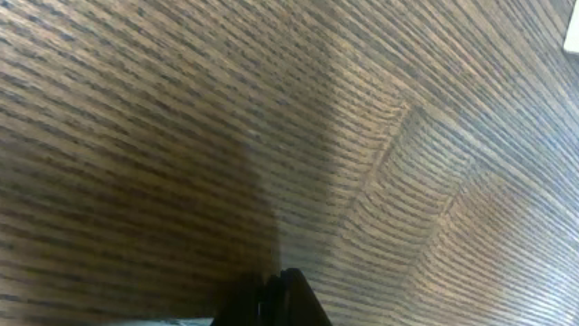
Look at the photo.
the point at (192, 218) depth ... 3.4in.
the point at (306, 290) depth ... 3.2in.
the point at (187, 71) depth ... 3.0in.
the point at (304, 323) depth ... 2.8in.
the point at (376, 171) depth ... 4.4in.
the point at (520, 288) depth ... 7.2in.
